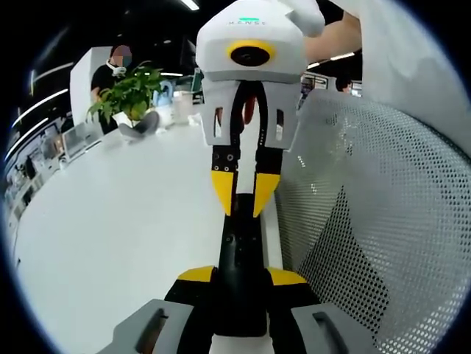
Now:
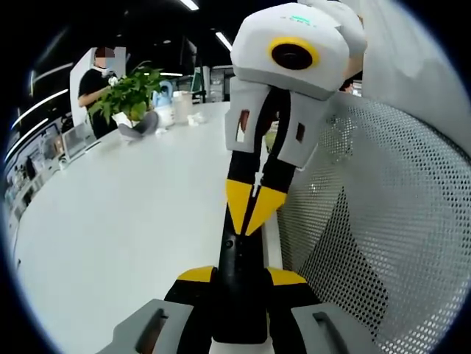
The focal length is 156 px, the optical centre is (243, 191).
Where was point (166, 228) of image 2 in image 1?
[167, 227]
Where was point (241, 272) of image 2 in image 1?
[241, 269]
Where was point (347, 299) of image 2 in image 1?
[347, 297]
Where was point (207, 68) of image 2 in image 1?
hidden
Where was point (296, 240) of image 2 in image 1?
[296, 238]
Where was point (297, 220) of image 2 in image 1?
[297, 219]
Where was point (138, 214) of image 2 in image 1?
[139, 213]
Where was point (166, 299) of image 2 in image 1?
on the gripper
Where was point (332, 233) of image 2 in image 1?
[331, 231]
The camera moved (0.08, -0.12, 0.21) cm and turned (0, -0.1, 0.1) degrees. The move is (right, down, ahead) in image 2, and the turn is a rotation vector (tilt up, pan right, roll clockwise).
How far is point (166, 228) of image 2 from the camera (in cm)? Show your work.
Same point in image 1: (167, 227)
Lens distortion: too large to triangulate
Depth by eye ≈ 16.4 cm
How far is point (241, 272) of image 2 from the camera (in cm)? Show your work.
Same point in image 1: (241, 269)
Lens distortion: too large to triangulate
Depth by eye ≈ 10.7 cm
